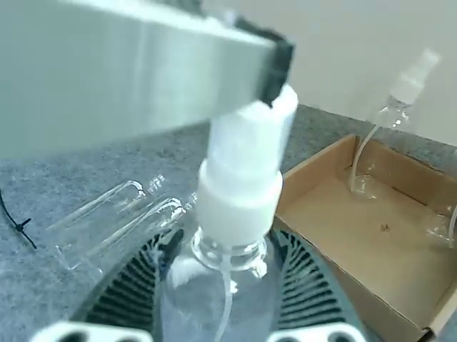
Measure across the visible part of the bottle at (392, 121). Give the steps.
Real size ≈ 13.6 cm
Endpoints: (363, 197), (417, 60)
Size in the image = sqrt((417 - 363)^2 + (197 - 60)^2) = 147 px
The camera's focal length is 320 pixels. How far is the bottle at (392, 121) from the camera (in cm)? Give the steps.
Depth = focal length * real size / size in the image = 320 * 13.6 / 147 = 29.6 cm
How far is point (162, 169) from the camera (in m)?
0.358
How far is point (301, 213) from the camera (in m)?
0.306
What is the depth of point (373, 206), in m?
0.314
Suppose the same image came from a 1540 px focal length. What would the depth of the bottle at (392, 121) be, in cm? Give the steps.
Depth = focal length * real size / size in the image = 1540 * 13.6 / 147 = 142.5 cm
